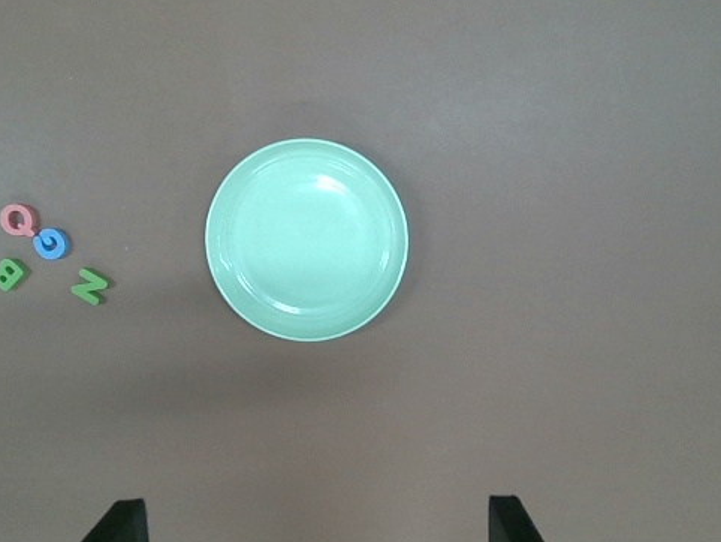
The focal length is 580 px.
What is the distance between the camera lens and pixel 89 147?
0.581 m

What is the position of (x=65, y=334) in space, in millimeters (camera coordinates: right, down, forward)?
(-315, 68, 609)

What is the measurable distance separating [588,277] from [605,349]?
0.080m

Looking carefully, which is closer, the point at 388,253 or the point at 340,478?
the point at 388,253

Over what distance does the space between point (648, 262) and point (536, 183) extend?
14.3 cm

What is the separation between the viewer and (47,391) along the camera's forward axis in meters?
0.619

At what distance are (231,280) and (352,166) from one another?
16.6 centimetres

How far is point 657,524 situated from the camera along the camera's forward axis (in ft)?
2.075

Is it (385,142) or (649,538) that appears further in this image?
(649,538)

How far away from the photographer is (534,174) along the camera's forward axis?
0.581m

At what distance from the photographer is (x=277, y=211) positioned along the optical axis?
1.919 feet

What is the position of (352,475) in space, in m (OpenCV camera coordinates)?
(-0.009, 0.225, 0.628)

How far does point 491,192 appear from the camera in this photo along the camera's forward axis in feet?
1.917

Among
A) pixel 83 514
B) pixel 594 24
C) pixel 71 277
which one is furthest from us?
pixel 83 514

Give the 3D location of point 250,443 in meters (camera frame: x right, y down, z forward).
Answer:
(-0.120, 0.189, 0.624)

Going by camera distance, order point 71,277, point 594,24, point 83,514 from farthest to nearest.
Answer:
point 83,514
point 71,277
point 594,24

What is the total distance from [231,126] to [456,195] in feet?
0.769

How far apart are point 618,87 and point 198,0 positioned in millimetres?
414

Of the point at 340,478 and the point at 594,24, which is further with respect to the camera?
the point at 340,478

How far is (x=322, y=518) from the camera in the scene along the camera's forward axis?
0.636 m

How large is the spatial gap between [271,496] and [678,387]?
0.457 meters

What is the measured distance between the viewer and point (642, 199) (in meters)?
0.583

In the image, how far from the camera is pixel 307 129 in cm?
57.7
